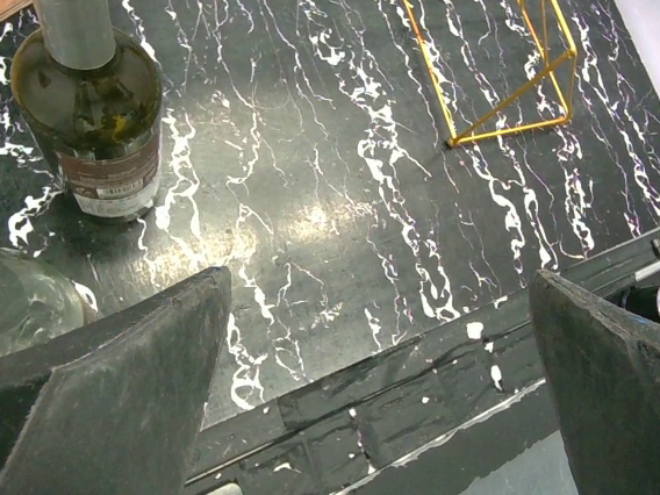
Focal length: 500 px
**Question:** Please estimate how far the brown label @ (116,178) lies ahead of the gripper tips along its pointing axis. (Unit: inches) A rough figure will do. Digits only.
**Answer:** 6

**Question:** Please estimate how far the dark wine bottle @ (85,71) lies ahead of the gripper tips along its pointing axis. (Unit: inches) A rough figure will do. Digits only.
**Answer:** 5

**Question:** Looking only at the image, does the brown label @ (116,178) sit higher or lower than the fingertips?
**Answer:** Higher

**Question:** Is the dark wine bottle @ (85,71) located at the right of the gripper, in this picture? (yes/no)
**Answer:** No

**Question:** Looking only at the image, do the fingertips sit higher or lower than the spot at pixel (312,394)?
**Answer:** Higher

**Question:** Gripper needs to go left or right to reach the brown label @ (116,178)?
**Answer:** left

